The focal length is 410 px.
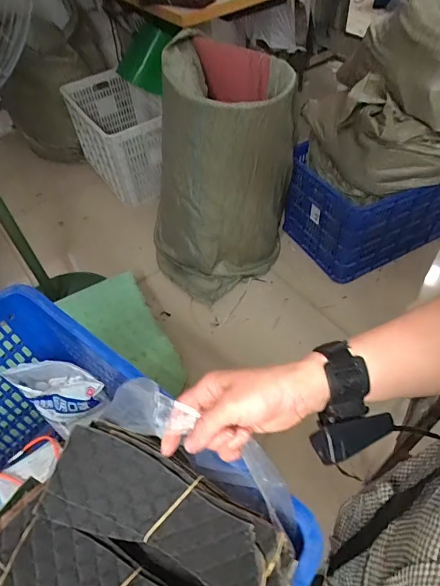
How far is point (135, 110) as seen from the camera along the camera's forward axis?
2.016 meters

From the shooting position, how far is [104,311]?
1.257m

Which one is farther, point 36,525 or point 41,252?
point 41,252

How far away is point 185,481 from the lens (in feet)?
1.533

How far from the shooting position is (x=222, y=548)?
420mm

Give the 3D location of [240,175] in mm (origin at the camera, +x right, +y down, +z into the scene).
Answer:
(65, -363, 1274)

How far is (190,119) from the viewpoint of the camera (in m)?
1.073

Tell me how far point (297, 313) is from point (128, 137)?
93.5cm

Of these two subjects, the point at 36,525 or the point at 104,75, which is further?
the point at 104,75

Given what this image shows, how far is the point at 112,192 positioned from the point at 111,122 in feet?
1.178

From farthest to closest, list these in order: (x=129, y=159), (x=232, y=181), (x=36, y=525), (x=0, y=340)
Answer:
1. (x=129, y=159)
2. (x=232, y=181)
3. (x=0, y=340)
4. (x=36, y=525)

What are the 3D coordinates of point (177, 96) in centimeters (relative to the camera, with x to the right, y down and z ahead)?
(-10.8, -50.6, 105.7)

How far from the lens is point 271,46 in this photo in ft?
6.651

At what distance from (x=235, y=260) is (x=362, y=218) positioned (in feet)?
1.522

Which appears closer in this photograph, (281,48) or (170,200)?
(170,200)

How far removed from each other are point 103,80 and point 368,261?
1.373 m

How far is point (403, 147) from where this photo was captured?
112.4 centimetres

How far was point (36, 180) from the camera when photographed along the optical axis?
2234 millimetres

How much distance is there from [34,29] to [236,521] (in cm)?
194.2

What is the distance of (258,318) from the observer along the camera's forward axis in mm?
1359

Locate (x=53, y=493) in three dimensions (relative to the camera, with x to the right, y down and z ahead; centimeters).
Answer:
(-17.8, 21.4, 43.8)

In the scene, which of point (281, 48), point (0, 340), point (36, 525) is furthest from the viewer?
point (281, 48)

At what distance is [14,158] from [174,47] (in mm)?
1317
